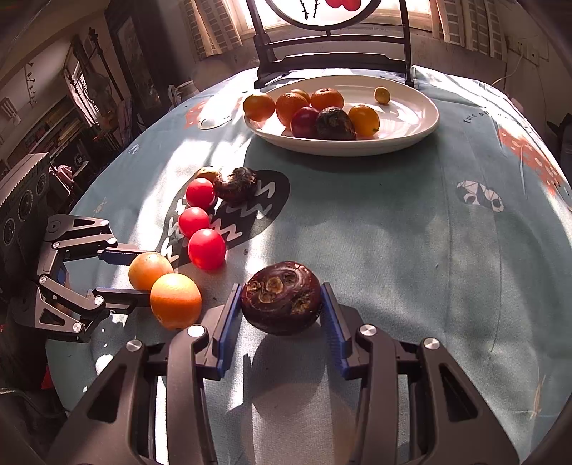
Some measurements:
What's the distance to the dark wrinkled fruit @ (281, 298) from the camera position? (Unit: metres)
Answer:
0.102
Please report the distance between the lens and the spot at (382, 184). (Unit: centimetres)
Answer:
17.5
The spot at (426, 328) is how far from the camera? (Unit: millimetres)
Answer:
99
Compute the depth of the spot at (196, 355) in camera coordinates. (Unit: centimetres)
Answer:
6.7
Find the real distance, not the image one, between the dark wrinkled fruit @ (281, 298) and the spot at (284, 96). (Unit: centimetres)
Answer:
23.3
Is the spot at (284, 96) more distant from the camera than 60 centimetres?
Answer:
No
